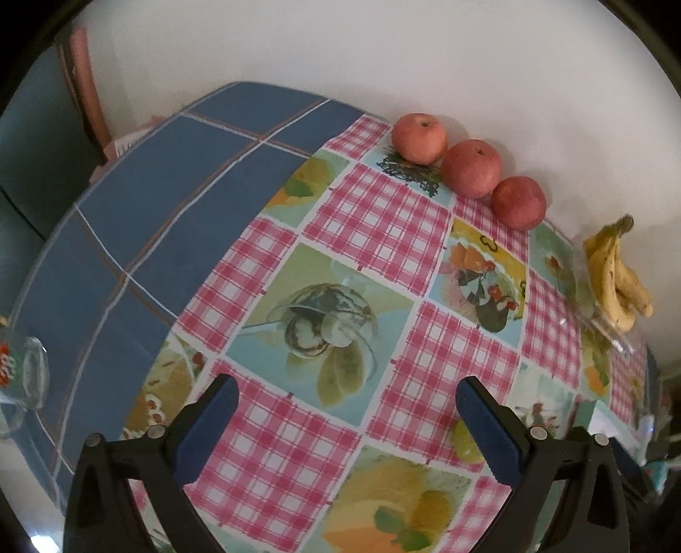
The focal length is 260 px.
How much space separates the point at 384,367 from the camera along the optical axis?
20.3 centimetres

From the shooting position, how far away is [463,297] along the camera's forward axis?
0.771 feet

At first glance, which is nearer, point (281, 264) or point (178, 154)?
point (281, 264)

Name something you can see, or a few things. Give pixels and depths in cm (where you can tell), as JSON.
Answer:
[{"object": "blue cloth", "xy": [170, 204], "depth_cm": 22.4}, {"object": "drinking glass", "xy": [21, 383]}, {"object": "yellow-green fruit", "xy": [462, 440], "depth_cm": 17.2}]

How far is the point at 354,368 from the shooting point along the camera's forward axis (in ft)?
0.652

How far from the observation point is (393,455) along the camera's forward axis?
0.177m

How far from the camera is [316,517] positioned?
0.149 m

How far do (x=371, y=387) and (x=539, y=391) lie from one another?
0.194 meters

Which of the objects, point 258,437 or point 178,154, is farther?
point 178,154

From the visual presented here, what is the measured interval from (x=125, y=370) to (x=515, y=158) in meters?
0.537

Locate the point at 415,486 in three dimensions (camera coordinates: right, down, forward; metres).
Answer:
(0.058, 0.153, 0.169)

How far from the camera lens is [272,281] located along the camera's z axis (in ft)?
0.699

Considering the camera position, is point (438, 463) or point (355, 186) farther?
point (355, 186)

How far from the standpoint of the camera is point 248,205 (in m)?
0.237

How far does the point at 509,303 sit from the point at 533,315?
4.0 centimetres

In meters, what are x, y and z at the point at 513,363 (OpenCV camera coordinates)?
(0.170, 0.066, 0.220)

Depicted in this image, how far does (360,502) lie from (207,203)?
30.8 centimetres

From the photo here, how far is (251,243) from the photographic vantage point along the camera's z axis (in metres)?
0.222
